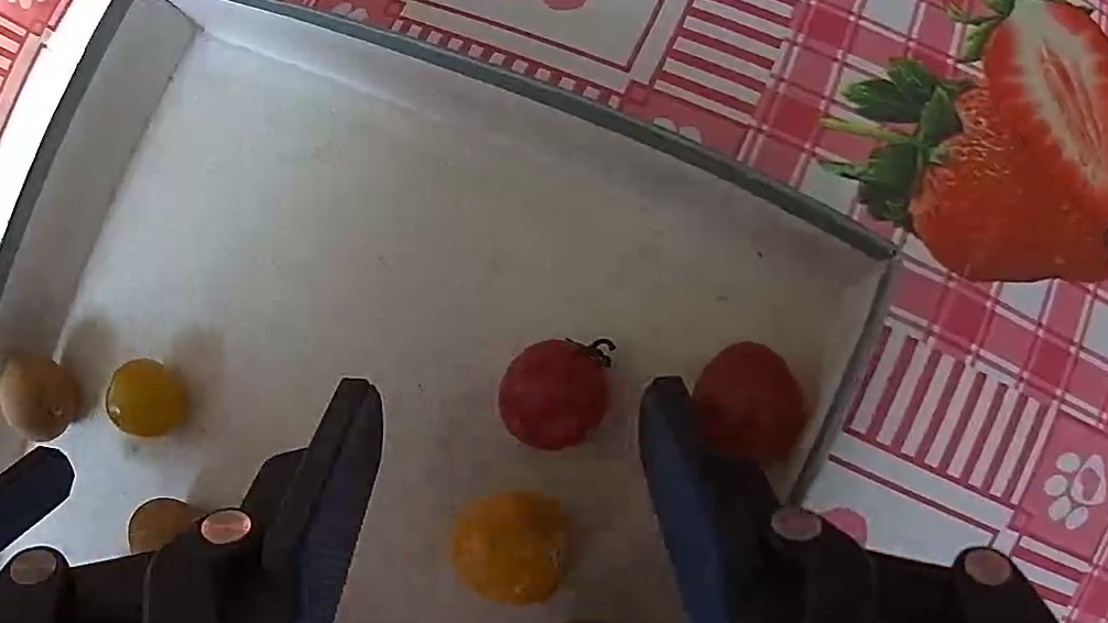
Q: Suppose you stand behind the camera facing the same way. Which shoulder, right or left, is the tray near (270,203) closer to?
A: left
Q: If your eyes travel down the frame, which of the cherry tomato near (552,386) or the yellow fruit near (509,540) is the final one they meet?
A: the yellow fruit
